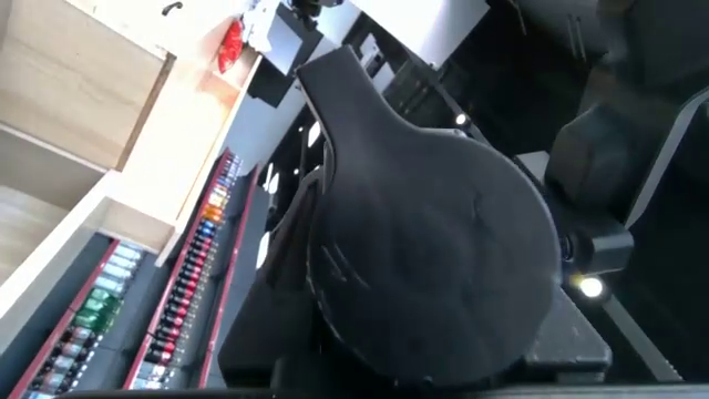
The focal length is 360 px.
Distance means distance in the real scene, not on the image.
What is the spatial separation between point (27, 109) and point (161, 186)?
1.442 feet

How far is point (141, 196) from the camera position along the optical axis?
1.057 meters

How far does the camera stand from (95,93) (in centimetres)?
72.8

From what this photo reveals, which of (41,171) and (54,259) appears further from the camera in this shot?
(41,171)

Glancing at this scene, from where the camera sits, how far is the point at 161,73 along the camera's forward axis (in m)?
0.727

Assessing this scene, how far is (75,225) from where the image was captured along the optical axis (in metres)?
0.657

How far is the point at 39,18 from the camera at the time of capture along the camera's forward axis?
648 mm

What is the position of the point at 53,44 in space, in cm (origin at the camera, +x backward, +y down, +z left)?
(-67.3, -29.2, 56.6)

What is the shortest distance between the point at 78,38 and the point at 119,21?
0.273ft

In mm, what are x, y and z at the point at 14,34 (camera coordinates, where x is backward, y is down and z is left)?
(-658, -304, 624)

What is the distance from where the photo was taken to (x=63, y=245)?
627mm

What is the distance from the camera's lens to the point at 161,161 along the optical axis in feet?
4.052

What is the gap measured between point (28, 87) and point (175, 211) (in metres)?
0.464

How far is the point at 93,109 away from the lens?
2.441 ft

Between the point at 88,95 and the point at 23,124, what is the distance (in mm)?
156

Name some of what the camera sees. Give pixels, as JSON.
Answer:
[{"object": "dark package", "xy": [433, 233]}]
